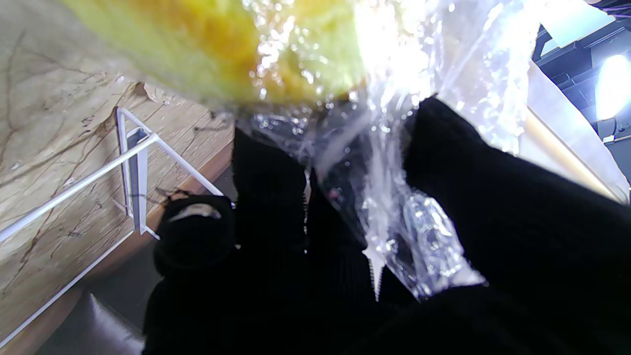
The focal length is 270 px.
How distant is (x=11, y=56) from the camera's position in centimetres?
10.3

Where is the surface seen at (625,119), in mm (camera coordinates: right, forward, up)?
(2710, 2281, 505)

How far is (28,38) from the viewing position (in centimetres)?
10.3

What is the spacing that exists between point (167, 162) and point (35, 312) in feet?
0.811

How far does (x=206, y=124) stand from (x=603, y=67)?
13.505ft

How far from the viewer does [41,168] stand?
0.163 m

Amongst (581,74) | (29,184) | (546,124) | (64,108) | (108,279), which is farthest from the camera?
(581,74)

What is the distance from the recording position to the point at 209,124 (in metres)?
0.360

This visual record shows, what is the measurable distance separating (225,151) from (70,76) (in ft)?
1.353

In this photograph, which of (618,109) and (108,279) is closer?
(108,279)

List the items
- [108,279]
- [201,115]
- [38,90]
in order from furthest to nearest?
[108,279] → [201,115] → [38,90]

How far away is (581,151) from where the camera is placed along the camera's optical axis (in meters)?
0.912

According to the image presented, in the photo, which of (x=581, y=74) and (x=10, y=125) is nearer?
(x=10, y=125)

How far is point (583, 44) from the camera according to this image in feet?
10.370

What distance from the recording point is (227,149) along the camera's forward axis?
54.3 centimetres

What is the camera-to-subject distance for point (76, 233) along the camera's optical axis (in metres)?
0.275

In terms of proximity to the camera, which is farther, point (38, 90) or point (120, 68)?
point (120, 68)

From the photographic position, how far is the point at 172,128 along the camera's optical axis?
27.7cm

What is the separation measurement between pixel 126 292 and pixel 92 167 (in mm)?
302

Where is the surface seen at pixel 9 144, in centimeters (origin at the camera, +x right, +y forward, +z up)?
(-15.3, 13.2, 1.6)

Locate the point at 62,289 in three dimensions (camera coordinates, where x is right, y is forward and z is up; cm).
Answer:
(-33.1, 34.8, -14.7)

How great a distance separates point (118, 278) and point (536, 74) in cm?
131.0

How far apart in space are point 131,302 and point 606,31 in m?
4.636
